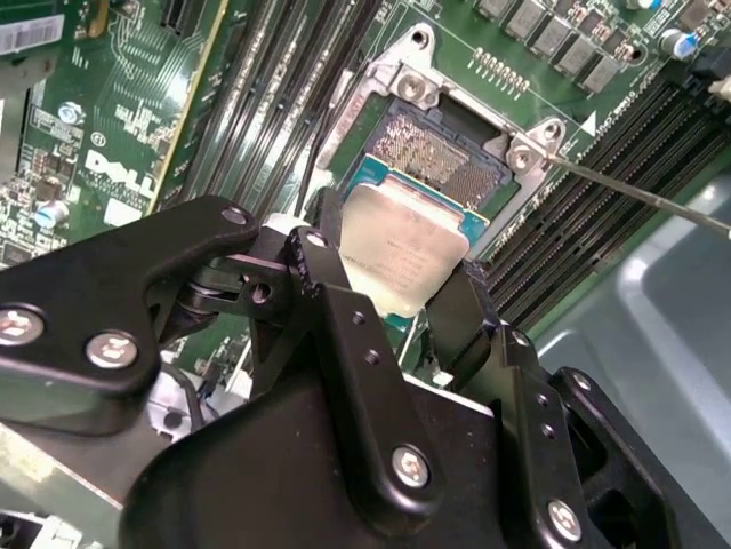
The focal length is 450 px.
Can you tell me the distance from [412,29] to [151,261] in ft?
0.356

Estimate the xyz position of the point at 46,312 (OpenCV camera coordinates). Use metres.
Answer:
(-0.043, 0.005, 0.060)

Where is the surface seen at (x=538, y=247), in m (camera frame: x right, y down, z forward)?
(0.070, -0.010, 0.181)

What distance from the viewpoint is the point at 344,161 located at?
0.541ft

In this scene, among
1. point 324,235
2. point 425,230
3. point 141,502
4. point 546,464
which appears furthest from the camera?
point 425,230

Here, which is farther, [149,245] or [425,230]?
[425,230]

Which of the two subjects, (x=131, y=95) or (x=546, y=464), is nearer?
(x=546, y=464)

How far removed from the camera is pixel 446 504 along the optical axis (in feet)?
0.221

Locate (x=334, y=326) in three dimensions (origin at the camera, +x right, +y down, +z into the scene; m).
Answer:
(-0.005, 0.010, 0.081)

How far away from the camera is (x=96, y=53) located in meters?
0.148

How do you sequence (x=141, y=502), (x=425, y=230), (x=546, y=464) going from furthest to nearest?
(x=425, y=230)
(x=546, y=464)
(x=141, y=502)

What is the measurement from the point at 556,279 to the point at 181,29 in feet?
0.544

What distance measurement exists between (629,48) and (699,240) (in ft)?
0.248

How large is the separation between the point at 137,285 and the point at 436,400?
0.189 ft

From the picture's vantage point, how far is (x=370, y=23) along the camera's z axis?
140 millimetres

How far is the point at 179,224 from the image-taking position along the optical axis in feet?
0.300

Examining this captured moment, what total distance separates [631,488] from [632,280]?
0.115 meters

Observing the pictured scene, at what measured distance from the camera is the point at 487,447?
0.083 meters

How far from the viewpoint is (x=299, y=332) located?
9.2 centimetres

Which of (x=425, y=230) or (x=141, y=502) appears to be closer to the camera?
(x=141, y=502)

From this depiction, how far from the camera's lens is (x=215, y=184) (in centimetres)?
17.0

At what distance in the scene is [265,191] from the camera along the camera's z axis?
17.2 cm
